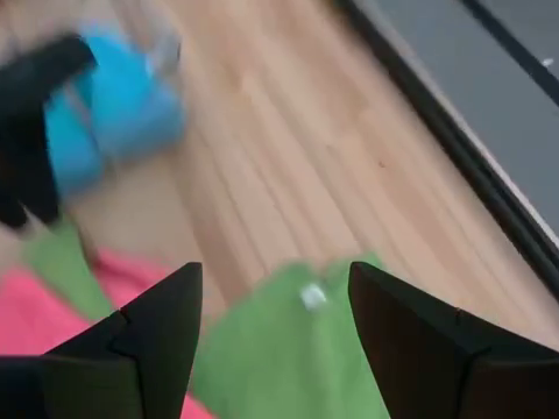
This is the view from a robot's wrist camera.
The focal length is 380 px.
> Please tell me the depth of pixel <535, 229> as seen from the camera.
37.7 centimetres
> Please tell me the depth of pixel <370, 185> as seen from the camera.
39.9 centimetres
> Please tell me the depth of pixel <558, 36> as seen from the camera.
155.2 centimetres
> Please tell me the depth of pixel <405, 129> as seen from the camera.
42.2 centimetres
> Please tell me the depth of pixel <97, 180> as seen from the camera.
39.4 centimetres
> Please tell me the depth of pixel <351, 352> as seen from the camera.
32.2 centimetres
